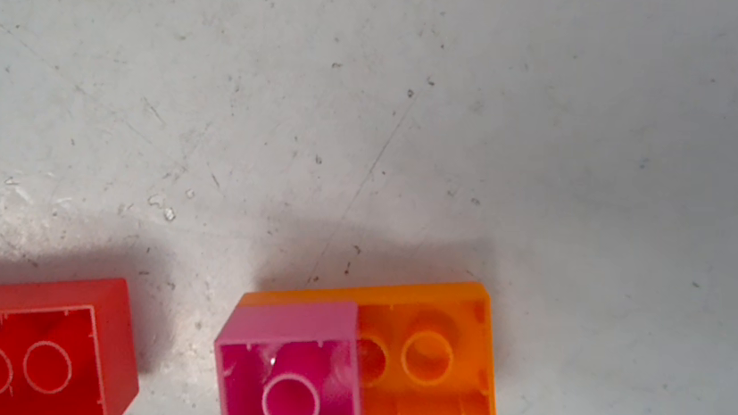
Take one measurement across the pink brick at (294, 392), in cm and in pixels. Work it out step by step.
Actual size ≈ 3.1 cm
Endpoints: (220, 396), (359, 389)
Size in the image = sqrt((359 - 220)^2 + (396 - 389)^2) = 139 px
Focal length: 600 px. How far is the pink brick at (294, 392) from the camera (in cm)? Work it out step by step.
Distance from the camera = focal length * actual size / size in the image = 600 * 3.1 / 139 = 13.4 cm
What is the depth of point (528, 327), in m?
0.160
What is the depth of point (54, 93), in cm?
16.6
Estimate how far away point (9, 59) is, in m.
0.167
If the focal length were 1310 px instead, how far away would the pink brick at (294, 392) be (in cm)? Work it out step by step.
Distance from the camera = focal length * actual size / size in the image = 1310 * 3.1 / 139 = 29.2 cm
